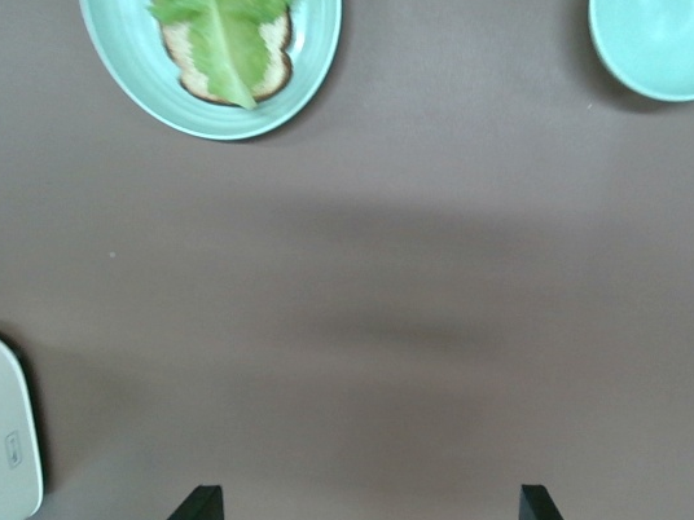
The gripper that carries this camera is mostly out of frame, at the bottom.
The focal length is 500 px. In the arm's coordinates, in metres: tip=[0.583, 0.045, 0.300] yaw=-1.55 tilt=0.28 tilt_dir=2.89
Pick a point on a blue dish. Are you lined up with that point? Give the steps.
Blue dish: pixel (124, 35)
Going straight down, the gripper lands at: (417, 258)
Error right in the image ≈ -0.227 m
Error up in the image ≈ 0.184 m
Image right, in the arm's axes = (cos(yaw), sin(yaw)) = (cos(-1.55), sin(-1.55)) = (0.021, -1.000)
Image up, in the arm's axes = (-sin(yaw), cos(yaw)) = (1.000, 0.021)
Move = error right · image right + error up · image up = -0.227 · (0.021, -1.000) + 0.184 · (1.000, 0.021) = (0.179, 0.231) m
New position = tip + move = (0.583, 0.045) + (0.179, 0.231) = (0.762, 0.276) m
Length of the move = √(0.179² + 0.231²) = 0.292 m
Lined up (within 0.02 m)? 0.292 ≥ 0.02, so no
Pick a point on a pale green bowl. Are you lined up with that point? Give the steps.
Pale green bowl: pixel (677, 45)
Going straight down, the gripper lands at: (417, 258)
Error right in the image ≈ 0.195 m
Error up in the image ≈ 0.166 m
Image right, in the arm's axes = (cos(yaw), sin(yaw)) = (cos(-1.55), sin(-1.55)) = (0.021, -1.000)
Image up, in the arm's axes = (-sin(yaw), cos(yaw)) = (1.000, 0.021)
Move = error right · image right + error up · image up = 0.195 · (0.021, -1.000) + 0.166 · (1.000, 0.021) = (0.170, -0.192) m
New position = tip + move = (0.583, 0.045) + (0.170, -0.192) = (0.753, -0.147) m
Length of the move = √(0.170² + (-0.192)²) = 0.256 m
Lined up (within 0.02 m)? 0.256 ≥ 0.02, so no
